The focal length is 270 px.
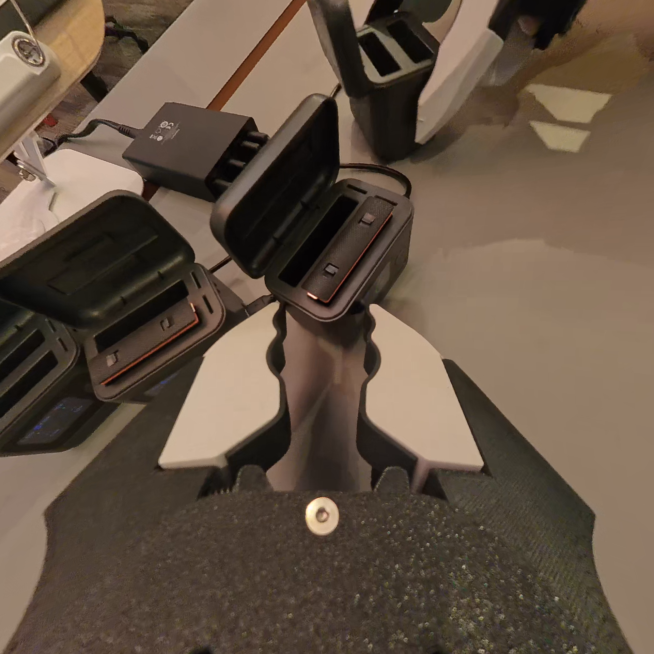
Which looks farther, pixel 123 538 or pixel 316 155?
pixel 316 155

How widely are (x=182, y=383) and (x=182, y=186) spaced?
0.704 feet

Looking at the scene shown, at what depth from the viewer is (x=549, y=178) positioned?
0.176m

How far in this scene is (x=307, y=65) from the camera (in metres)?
0.267

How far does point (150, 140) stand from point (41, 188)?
142 mm

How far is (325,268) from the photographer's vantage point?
4.91 inches

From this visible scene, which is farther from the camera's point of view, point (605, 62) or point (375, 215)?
point (605, 62)

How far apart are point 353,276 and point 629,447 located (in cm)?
14.7

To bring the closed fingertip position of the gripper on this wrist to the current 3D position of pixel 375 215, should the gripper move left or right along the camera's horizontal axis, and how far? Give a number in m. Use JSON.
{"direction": "right", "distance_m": 0.024}

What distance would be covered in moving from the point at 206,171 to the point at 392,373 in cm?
21.0

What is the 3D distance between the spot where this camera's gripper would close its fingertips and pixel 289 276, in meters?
0.025

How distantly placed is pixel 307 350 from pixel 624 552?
0.167m

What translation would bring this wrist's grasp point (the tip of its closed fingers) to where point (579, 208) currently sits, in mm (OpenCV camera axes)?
(154, -62, 22)

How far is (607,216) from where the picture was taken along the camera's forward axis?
16.0 cm

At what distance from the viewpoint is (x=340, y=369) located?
163 millimetres

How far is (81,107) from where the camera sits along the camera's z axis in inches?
66.74

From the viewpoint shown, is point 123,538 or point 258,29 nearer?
point 123,538

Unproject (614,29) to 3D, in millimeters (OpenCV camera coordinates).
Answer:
(214, -222, 204)

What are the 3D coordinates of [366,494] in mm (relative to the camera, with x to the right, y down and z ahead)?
(7, 32, 52)

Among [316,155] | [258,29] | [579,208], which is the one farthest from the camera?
[258,29]

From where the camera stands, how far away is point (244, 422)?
0.070 m

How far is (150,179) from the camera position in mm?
250

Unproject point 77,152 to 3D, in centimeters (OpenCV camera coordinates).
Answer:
(-26.5, -18.6, 29.2)

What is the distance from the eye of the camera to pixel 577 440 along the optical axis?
0.129 metres

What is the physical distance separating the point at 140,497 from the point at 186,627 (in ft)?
0.086

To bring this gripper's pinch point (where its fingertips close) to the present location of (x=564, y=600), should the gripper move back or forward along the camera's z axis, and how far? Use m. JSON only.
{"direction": "back", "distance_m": 0.101}

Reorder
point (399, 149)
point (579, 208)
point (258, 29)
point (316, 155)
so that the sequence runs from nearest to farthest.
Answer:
point (316, 155)
point (579, 208)
point (399, 149)
point (258, 29)
